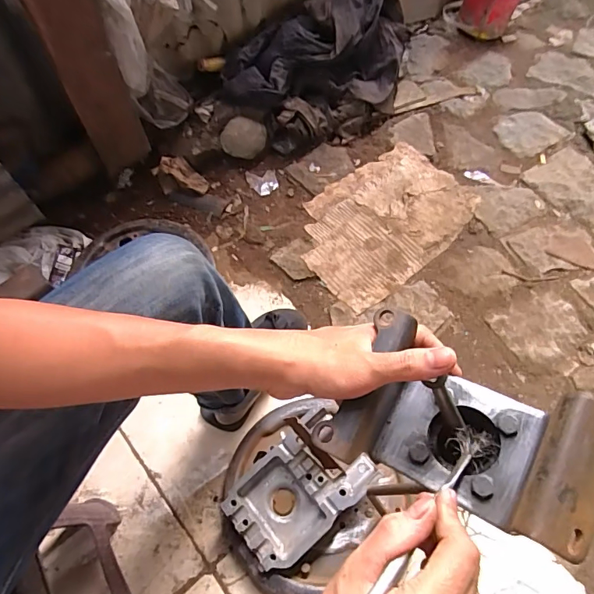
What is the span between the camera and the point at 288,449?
671mm

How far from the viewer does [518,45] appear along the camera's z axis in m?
1.317

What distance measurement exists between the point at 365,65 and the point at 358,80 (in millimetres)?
38

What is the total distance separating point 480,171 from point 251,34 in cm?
63.9

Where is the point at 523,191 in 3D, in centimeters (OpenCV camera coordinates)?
(51.6, -24.1, 101.2)

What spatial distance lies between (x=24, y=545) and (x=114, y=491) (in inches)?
15.71

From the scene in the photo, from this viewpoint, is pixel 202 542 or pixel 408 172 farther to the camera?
pixel 408 172

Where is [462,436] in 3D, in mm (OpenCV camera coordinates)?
(116, 97, 310)

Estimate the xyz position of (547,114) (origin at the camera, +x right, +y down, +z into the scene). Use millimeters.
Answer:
(647, -470, 1146)

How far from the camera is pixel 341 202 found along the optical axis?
1.017 m

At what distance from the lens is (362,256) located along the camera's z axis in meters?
0.946

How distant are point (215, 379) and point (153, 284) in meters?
0.108

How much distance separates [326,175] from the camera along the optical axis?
3.524ft

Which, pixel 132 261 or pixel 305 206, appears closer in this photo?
pixel 132 261

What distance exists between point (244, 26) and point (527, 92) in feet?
2.513

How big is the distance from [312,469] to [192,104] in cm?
86.3

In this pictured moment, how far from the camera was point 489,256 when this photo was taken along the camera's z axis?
0.940 m

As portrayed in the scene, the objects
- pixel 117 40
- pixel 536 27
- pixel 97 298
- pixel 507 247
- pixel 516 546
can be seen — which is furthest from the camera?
pixel 536 27

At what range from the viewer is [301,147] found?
1.096m

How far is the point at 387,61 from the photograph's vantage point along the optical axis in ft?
3.649

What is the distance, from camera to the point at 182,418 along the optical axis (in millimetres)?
793

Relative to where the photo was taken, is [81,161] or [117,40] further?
[81,161]

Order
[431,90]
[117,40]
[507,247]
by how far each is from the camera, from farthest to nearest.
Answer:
1. [431,90]
2. [507,247]
3. [117,40]
